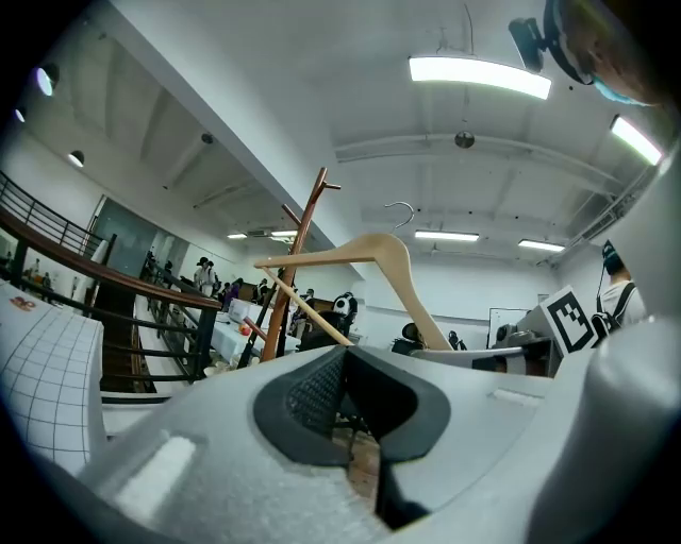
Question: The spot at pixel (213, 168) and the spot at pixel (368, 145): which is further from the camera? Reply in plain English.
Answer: The spot at pixel (213, 168) is the farther one.

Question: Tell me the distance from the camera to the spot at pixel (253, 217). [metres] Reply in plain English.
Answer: Close to 4.44 m.

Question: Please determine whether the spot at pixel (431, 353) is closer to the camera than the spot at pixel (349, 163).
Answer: yes

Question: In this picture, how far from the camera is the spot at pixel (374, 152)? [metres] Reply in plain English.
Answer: Roughly 2.07 m.

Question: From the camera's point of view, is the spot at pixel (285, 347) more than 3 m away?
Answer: no

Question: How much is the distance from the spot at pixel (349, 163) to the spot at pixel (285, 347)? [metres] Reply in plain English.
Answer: Straight line: 2.71 m.

